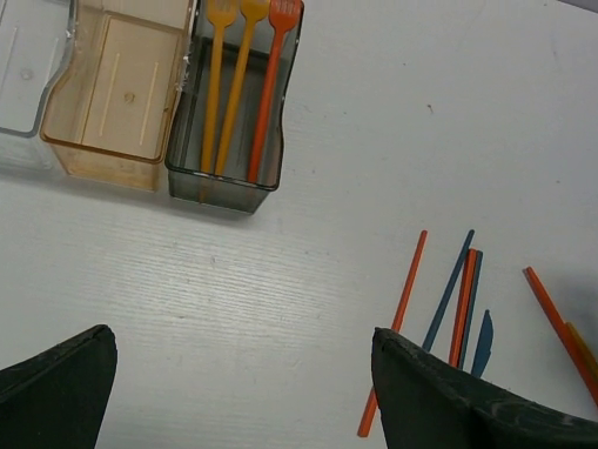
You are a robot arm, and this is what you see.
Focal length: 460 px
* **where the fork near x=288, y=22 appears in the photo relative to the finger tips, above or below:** Above.
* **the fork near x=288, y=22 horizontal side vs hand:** Right.
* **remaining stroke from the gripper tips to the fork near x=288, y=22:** 29.6 centimetres.
